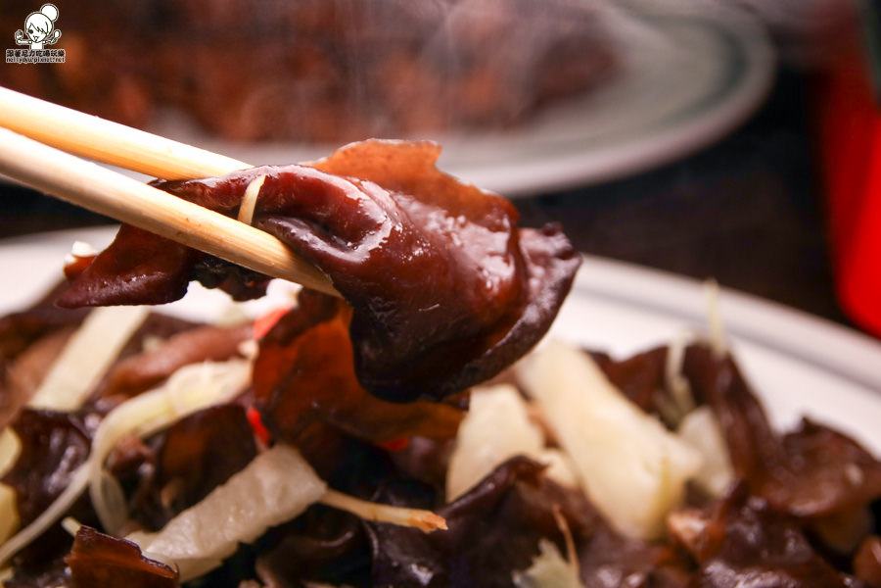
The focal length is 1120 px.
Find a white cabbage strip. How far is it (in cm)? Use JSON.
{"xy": [611, 440], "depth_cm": 17.5}
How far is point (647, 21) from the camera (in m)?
0.389
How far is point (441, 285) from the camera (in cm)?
12.6
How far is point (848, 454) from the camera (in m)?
0.175
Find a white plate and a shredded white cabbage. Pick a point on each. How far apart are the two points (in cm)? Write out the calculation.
White plate: at (603, 122), depth ≈ 34.6 cm
Shredded white cabbage: at (236, 513), depth ≈ 14.1 cm
Gap across the image ≈ 11.1 cm
Depth gap = 34.6 - 14.1 = 20.5 cm
Distance = sqrt(gap across the image^2 + depth gap^2) = sqrt(11.1^2 + 20.5^2) = 23.3 cm
